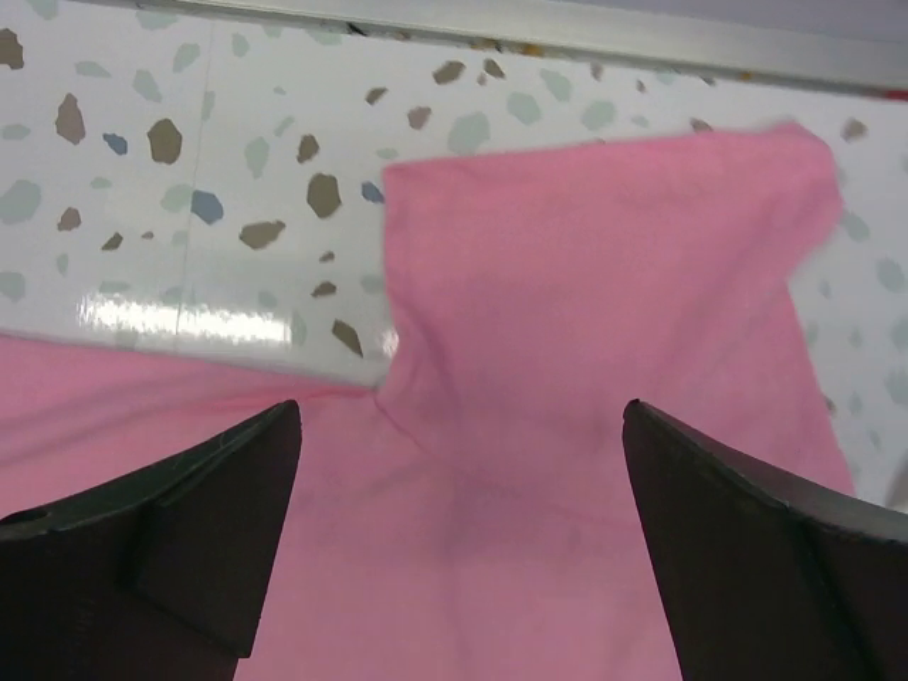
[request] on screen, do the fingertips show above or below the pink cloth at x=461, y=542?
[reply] above
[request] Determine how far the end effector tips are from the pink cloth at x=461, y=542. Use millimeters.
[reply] 107 millimeters
